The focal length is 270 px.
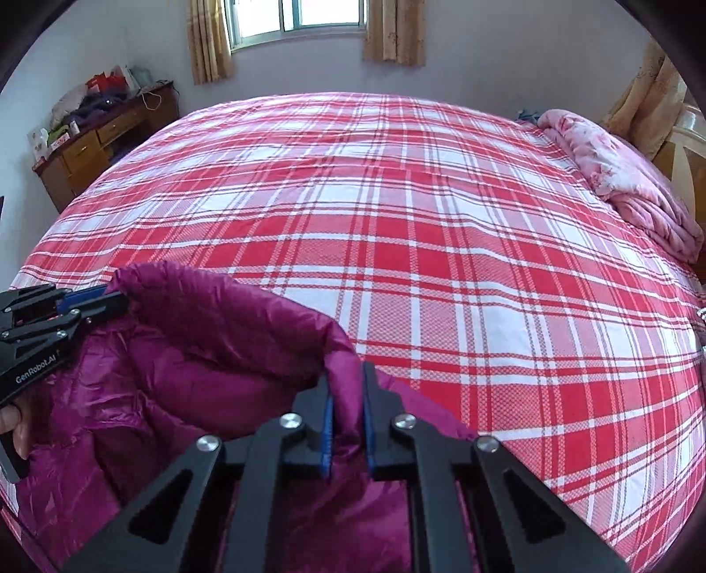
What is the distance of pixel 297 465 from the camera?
6.3 cm

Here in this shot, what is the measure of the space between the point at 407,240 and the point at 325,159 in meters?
0.199

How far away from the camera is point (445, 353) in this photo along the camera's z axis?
6.64 inches

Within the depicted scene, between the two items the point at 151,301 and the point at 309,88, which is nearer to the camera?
the point at 151,301

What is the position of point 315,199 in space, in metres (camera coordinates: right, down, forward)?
(-0.031, -0.108, 0.275)

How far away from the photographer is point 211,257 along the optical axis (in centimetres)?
23.0

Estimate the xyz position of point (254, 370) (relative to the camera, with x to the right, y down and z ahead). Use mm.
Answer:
(-51, 40, 142)

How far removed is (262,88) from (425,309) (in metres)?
1.848

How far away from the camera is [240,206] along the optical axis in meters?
0.279

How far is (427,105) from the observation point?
604mm

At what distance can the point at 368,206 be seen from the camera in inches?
10.43

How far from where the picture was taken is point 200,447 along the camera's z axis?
2.41 inches

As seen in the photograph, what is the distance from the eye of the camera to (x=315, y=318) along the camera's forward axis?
0.410 ft

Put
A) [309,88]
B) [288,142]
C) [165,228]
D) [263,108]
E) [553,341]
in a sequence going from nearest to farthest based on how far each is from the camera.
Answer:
1. [553,341]
2. [165,228]
3. [288,142]
4. [263,108]
5. [309,88]

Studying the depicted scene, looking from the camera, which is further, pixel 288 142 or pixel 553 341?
pixel 288 142

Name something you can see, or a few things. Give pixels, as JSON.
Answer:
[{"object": "wooden dresser", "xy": [88, 146]}]

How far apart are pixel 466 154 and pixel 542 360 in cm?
35.9

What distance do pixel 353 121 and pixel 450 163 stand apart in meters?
0.249
